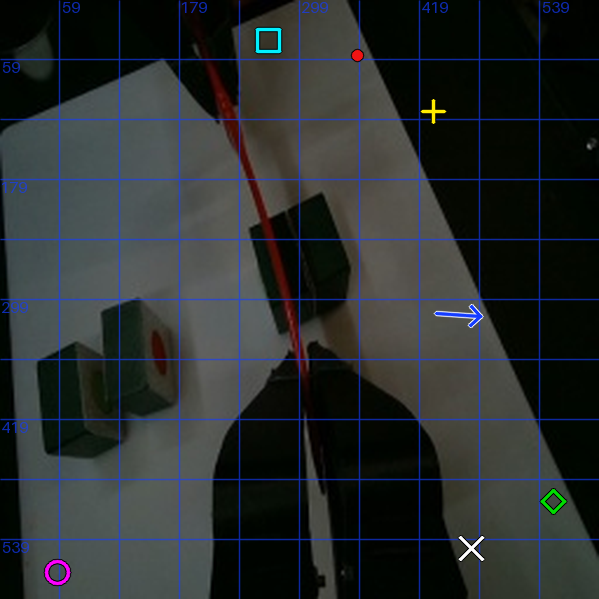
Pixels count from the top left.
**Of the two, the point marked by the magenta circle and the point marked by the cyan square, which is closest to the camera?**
The point marked by the magenta circle.

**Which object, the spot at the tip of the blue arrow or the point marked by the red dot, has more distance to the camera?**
The point marked by the red dot.

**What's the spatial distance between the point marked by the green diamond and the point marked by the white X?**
4.9 centimetres.

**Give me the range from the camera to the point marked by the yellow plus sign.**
27.2 centimetres.

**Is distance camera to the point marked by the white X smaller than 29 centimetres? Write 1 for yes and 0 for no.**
1

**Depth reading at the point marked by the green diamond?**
19.1 centimetres.

